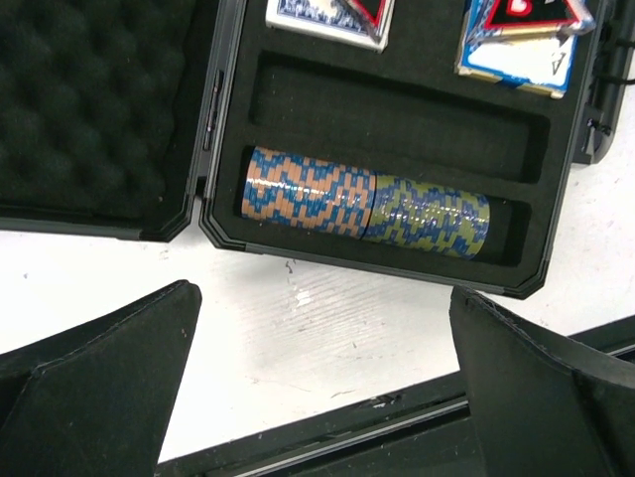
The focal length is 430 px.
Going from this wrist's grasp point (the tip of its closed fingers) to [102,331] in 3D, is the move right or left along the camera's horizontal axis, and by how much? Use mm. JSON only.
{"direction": "left", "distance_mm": 50}

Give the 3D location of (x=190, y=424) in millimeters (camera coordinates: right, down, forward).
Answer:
(-86, 128, 295)

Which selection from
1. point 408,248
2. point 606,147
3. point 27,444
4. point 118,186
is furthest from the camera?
point 606,147

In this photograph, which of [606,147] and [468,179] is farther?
[606,147]

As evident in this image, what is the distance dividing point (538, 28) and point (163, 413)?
254 mm

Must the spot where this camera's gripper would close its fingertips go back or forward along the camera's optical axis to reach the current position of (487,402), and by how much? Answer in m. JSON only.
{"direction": "back", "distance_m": 0.041}

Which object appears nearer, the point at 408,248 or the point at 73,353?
the point at 73,353

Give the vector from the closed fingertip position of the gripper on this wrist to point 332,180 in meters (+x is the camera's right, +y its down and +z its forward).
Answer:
(0.007, -0.049, 0.077)

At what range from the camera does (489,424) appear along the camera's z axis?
0.351 ft

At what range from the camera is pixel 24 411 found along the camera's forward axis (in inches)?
2.74

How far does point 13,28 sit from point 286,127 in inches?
5.21

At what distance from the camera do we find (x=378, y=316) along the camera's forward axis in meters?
0.301

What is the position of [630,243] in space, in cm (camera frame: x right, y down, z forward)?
(24.0, 0.4, 31.5)

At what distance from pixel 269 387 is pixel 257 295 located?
0.065 metres

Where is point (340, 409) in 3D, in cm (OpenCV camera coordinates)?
(1.7, 12.3, 30.6)

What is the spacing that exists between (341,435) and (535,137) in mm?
241

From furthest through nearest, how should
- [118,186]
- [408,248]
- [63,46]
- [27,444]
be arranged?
[408,248] → [118,186] → [63,46] → [27,444]

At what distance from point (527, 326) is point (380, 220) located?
0.135m

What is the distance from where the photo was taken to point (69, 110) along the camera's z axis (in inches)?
7.87

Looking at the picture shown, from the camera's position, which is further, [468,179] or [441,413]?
[441,413]

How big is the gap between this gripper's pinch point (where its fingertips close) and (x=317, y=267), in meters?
0.145

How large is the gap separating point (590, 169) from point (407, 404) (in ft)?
0.724

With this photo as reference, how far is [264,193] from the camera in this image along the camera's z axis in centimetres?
22.2

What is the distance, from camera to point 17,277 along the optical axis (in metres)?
0.278

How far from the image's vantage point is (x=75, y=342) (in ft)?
0.298

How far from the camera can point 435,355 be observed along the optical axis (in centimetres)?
30.7

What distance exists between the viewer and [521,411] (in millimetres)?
88
